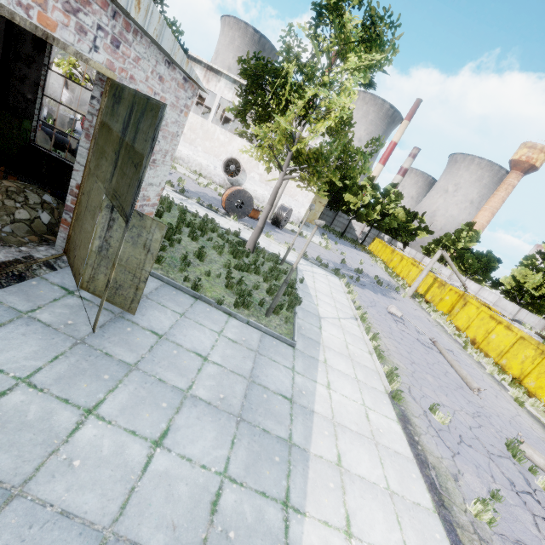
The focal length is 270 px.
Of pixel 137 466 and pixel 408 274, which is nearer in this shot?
pixel 137 466

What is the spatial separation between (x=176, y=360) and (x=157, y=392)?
824mm

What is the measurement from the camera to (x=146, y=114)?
13.0ft

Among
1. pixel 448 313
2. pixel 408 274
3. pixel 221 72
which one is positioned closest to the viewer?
pixel 448 313

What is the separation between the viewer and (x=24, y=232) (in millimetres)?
6285

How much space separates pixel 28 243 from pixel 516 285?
121 ft

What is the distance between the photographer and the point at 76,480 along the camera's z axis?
3014mm

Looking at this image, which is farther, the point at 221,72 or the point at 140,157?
the point at 221,72

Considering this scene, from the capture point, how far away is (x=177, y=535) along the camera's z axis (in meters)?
3.01

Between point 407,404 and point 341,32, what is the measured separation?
41.2 feet

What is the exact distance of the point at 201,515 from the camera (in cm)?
327

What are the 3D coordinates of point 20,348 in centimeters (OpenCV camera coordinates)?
(-370, 112, 401)

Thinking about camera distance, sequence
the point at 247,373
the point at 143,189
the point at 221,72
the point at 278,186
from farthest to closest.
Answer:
1. the point at 221,72
2. the point at 278,186
3. the point at 143,189
4. the point at 247,373

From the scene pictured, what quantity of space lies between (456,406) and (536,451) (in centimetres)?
213

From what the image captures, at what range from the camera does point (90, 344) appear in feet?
15.2

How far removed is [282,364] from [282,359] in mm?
199

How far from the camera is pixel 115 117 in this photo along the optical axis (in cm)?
477

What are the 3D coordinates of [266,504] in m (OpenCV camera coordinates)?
(-0.09, 3.16, 3.71)

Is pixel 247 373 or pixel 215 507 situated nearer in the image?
pixel 215 507

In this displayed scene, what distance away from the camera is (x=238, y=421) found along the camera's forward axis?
15.3 ft

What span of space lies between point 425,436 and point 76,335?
8.10 metres

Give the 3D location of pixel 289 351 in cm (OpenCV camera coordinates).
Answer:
(47, 213, 738)

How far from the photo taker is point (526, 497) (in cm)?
652
